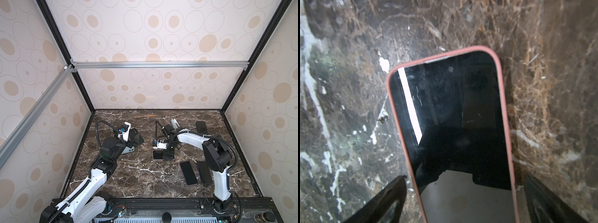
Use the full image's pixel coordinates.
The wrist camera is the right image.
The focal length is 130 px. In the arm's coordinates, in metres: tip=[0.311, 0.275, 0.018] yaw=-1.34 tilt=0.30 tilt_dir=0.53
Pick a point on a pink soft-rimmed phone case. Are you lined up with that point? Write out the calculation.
Pink soft-rimmed phone case: pixel (504, 115)
Spot straight below the gripper: (463, 181)
Gap right in the image ≈ 0.026 m
Gap up in the image ≈ 0.049 m
Image right, in the arm's axes = (cos(yaw), sin(yaw)) = (cos(-1.34), sin(-1.34)) = (0.229, -0.973)
Image up, in the arm's axes = (-sin(yaw), cos(yaw)) = (0.973, 0.229)
Move = gap right × image right + gap up × image up = 0.026 × (0.229, -0.973) + 0.049 × (0.973, 0.229) = (0.054, -0.014) m
Goal = tip + move = (0.311, 0.275) + (0.054, -0.014) = (0.365, 0.261) m
Length of the move = √(0.054² + (-0.014)²) = 0.056 m
Lined up (within 0.02 m)? 0.056 ≥ 0.02, so no
